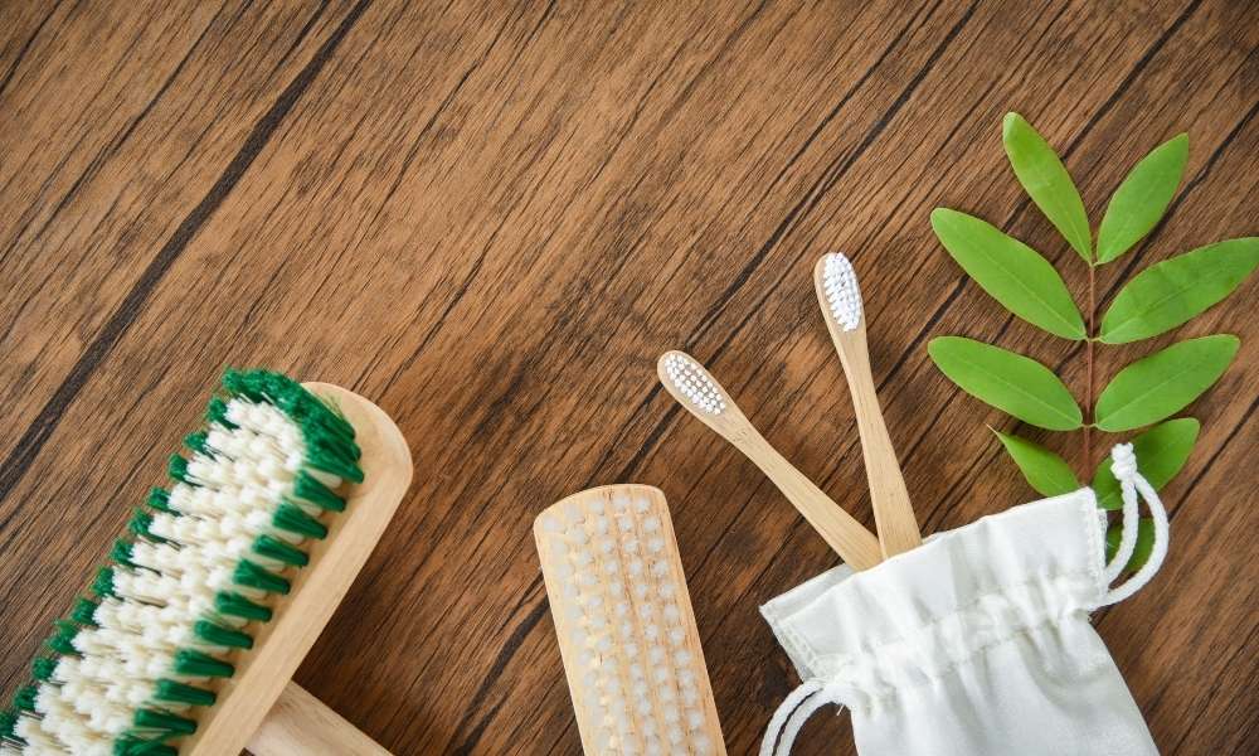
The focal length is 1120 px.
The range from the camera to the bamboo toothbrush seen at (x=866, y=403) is 0.39m.
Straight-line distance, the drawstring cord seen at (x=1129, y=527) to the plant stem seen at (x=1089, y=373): 0.06m.
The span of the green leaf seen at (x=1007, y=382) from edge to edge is 0.02m.
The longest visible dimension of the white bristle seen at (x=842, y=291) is 0.03m.
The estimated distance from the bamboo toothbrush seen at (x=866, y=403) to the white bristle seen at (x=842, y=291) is 0.04m.
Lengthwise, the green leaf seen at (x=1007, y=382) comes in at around 0.06m.
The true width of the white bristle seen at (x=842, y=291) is 0.01m.
